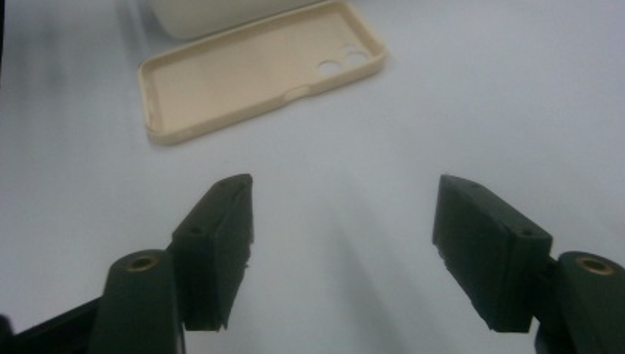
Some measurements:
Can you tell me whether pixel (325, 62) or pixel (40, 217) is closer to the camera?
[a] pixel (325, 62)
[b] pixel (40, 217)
b
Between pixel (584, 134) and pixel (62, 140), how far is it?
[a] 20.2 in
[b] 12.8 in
b
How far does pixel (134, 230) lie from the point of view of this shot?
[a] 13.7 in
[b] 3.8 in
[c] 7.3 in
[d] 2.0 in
c
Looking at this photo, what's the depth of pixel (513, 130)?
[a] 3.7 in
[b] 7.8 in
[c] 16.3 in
b
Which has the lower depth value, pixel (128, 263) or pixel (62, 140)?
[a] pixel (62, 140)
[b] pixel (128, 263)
b
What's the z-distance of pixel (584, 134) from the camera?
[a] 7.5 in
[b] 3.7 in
a
